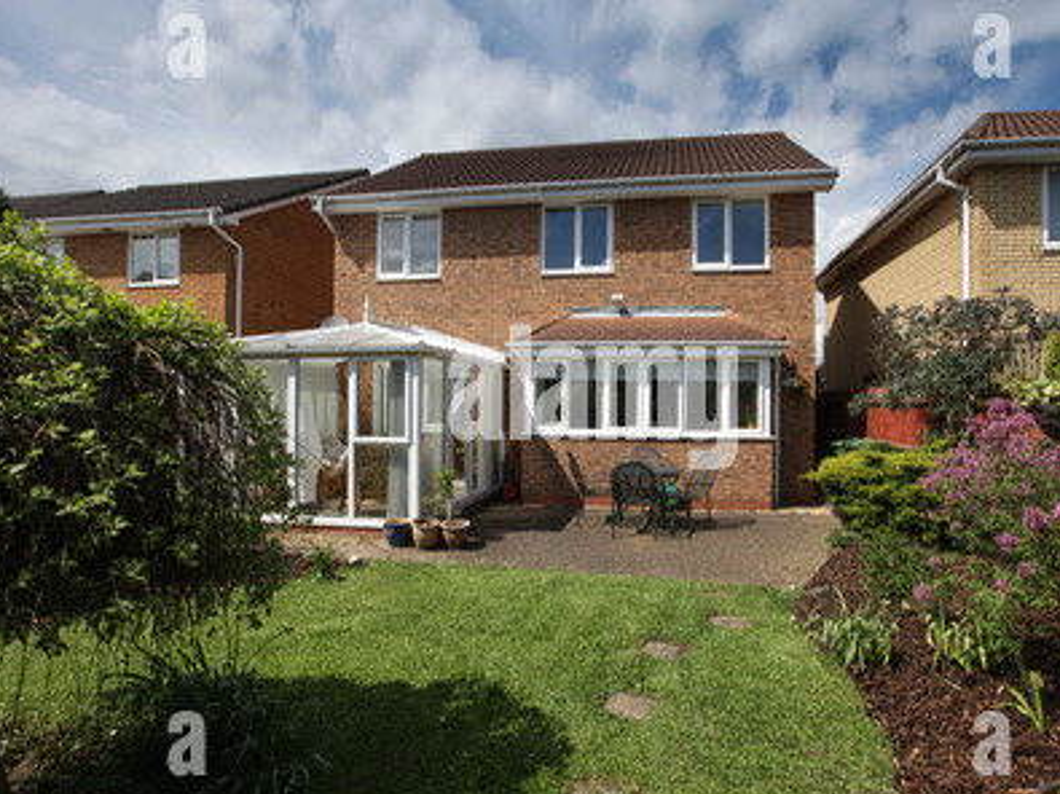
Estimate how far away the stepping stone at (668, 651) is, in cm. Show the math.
Edge pixels: (642, 646), (687, 652)
Real size ≈ 36.4 cm
Size in the image = sqrt((687 - 642)^2 + (652 - 646)^2) = 45 px
Focal length ≈ 570 px
Depth = focal length * real size / size in the image = 570 * 36.4 / 45 = 461.1 cm
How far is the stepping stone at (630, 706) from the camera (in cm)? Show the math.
Edge pixels: (606, 699), (652, 712)
Real size ≈ 30.7 cm
Size in the image = sqrt((652 - 606)^2 + (712 - 699)^2) = 48 px
Depth = focal length * real size / size in the image = 570 * 30.7 / 48 = 364.6 cm
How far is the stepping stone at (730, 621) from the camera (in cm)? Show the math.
Edge pixels: (709, 621), (750, 623)
Real size ≈ 37.6 cm
Size in the image = sqrt((750 - 709)^2 + (623 - 621)^2) = 41 px
Depth = focal length * real size / size in the image = 570 * 37.6 / 41 = 522.7 cm
